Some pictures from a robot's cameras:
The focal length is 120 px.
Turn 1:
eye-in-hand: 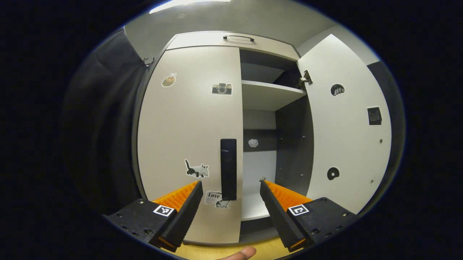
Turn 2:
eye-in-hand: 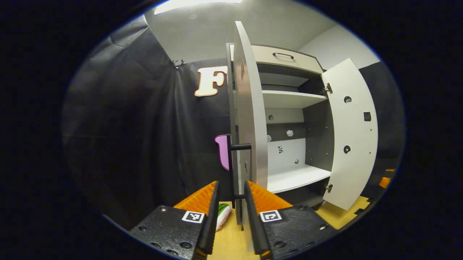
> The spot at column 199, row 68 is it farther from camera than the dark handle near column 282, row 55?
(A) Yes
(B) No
(A) Yes
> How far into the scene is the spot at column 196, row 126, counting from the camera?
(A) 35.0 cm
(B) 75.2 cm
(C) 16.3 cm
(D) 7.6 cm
(B) 75.2 cm
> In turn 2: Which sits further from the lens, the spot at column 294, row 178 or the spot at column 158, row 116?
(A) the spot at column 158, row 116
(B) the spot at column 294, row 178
(A) the spot at column 158, row 116
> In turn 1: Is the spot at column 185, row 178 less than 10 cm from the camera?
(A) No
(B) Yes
(A) No
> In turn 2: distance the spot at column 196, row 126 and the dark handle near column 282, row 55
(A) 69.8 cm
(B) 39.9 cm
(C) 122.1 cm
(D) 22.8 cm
(A) 69.8 cm
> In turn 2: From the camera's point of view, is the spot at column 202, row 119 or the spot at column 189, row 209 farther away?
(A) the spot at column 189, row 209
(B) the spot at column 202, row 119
(B) the spot at column 202, row 119
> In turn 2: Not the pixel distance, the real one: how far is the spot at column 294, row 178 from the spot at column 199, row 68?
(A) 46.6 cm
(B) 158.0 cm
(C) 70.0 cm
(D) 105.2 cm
(D) 105.2 cm
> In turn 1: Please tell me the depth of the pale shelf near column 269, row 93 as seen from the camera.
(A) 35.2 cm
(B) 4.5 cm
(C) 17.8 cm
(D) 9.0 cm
(A) 35.2 cm
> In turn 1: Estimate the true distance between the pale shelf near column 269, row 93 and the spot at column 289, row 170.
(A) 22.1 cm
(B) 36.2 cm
(B) 36.2 cm
